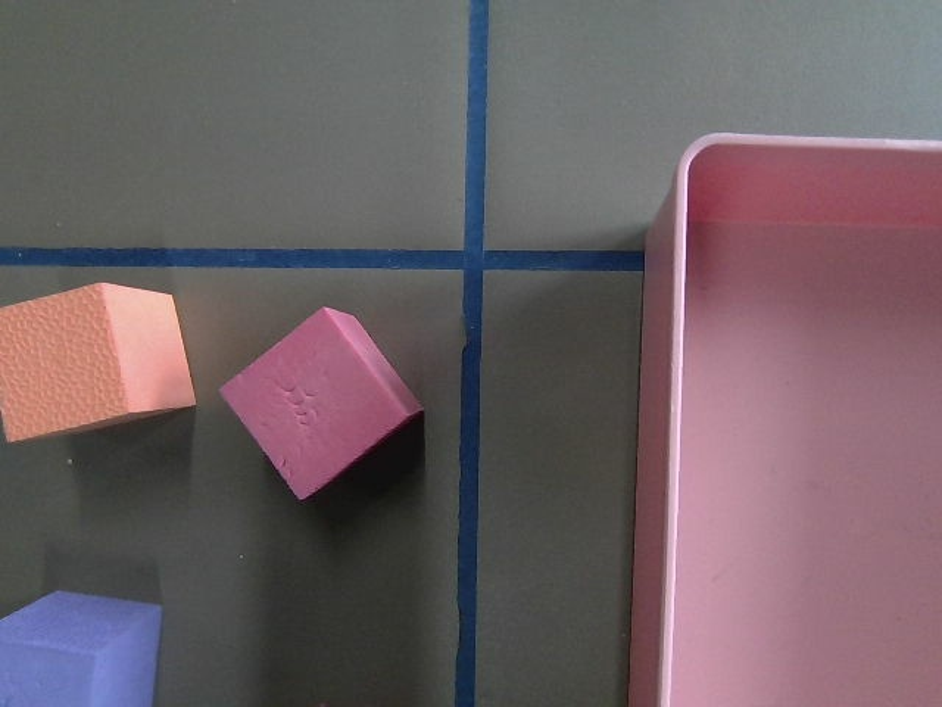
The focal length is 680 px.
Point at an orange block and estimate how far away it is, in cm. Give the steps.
Pixel: (93, 357)
Edges: (72, 290), (102, 425)
Apparent span = √((102 - 72)² + (425 - 290)²) = 138 px
Physical span ≈ 6.2 cm
Distance = focal length × physical span / apparent span = 680 × 6.2 / 138 = 30.6 cm
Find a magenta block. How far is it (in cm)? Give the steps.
Pixel: (321, 396)
Edges: (278, 343), (362, 455)
Apparent span = √((362 - 278)² + (455 - 343)²) = 140 px
Physical span ≈ 6.2 cm
Distance = focal length × physical span / apparent span = 680 × 6.2 / 140 = 30.1 cm
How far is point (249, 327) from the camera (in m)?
0.36
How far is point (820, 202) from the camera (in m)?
0.31
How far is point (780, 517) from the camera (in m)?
0.34
